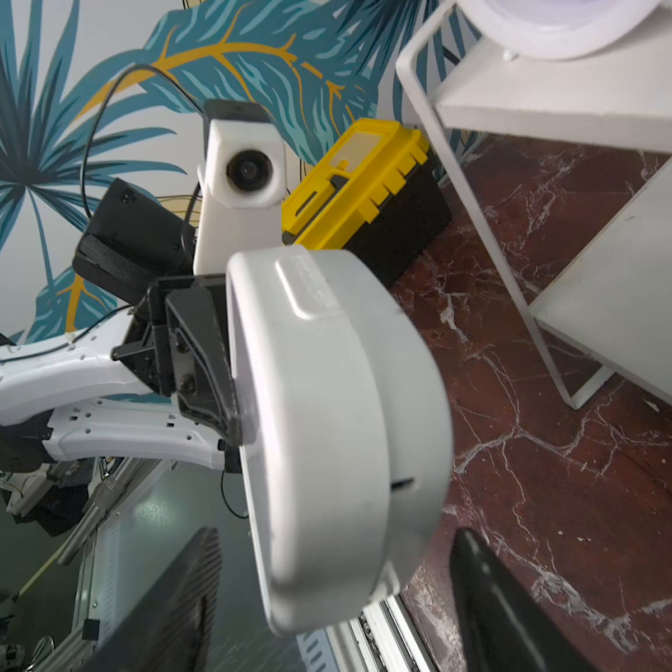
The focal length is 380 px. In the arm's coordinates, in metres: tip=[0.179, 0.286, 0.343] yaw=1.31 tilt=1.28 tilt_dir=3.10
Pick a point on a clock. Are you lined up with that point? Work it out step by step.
Clock: pixel (339, 429)
Spot straight below the gripper: (577, 657)
Offset right in the image ≈ 0.024 m (measured in the arm's xy plane; from this camera angle, the point appears left of the landing spot)
Offset up in the image ≈ 0.008 m
Image right, in the arm's axes = (cos(yaw), sin(yaw)) = (cos(1.31), sin(1.31)) = (0.258, 0.966)
Image up, in the arm's axes = (-sin(yaw), cos(yaw)) = (-0.966, 0.258)
Move = offset right × image right + offset up × image up = 0.024 × (0.258, 0.966) + 0.008 × (-0.966, 0.258) = (-0.002, 0.025) m
Target = tip + move = (0.179, 0.286) + (-0.002, 0.025) = (0.177, 0.311) m
Length of the move = √((-0.002)² + 0.025²) = 0.025 m
Lined up (within 0.02 m)? 0.025 ≥ 0.02, so no
